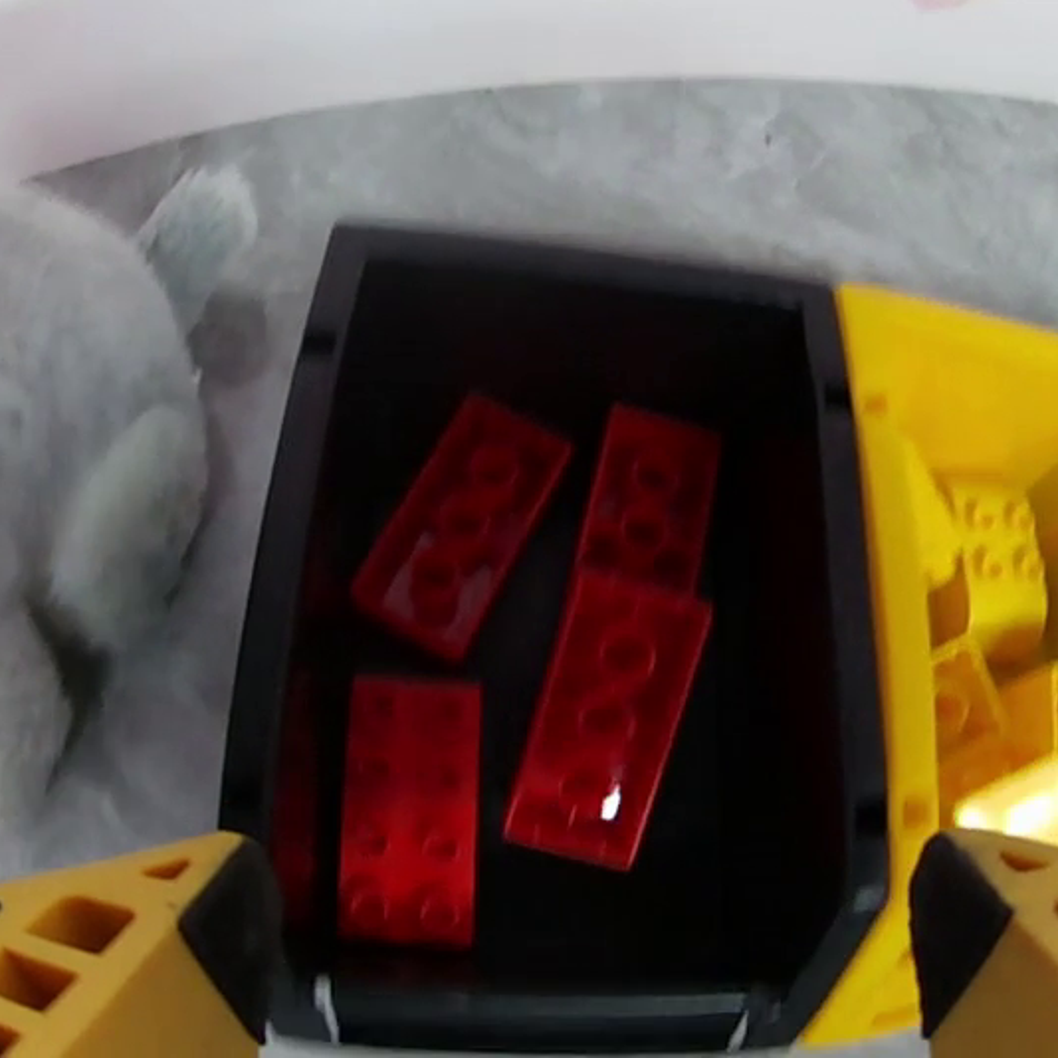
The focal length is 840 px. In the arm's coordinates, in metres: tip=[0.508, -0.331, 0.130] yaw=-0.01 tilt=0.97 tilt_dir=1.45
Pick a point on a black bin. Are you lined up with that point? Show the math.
Black bin: at (712, 948)
Where the gripper would land if it went straight down: (526, 875)
Offset right in the picture ≈ 0.048 m
Offset up in the picture ≈ -0.021 m
Picture right, in the arm's axes = (cos(yaw), sin(yaw)) = (cos(-0.01), sin(-0.01)) = (1.000, -0.010)
Picture up, in the arm's axes = (-sin(yaw), cos(yaw)) = (0.010, 1.000)
Move = offset right × picture right + offset up × picture up = 0.048 × (1.000, -0.010) + (-0.021) × (0.010, 1.000) = (0.048, -0.021) m
Target = tip + move = (0.508, -0.331) + (0.048, -0.021) = (0.556, -0.352) m
Distance to move = √(0.048² + (-0.021)²) = 0.052 m
Lined up (within 0.02 m)? 0.052 ≥ 0.02, so no
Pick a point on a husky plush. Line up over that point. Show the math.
Husky plush: at (18, 470)
Where the gripper would land if it went straight down: (526, 875)
Offset right in the picture ≈ -0.114 m
Offset up in the picture ≈ 0.064 m
Picture right, in the arm's axes = (cos(yaw), sin(yaw)) = (cos(-0.01), sin(-0.01)) = (1.000, -0.010)
Picture up, in the arm's axes = (-sin(yaw), cos(yaw)) = (0.010, 1.000)
Move = offset right × picture right + offset up × picture up = -0.114 × (1.000, -0.010) + 0.064 × (0.010, 1.000) = (-0.113, 0.065) m
Target = tip + move = (0.508, -0.331) + (-0.113, 0.065) = (0.395, -0.266) m
Distance to move = √((-0.113)² + 0.065²) = 0.130 m
Lined up before moving (within 0.02 m)? 0.130 ≥ 0.02, so no
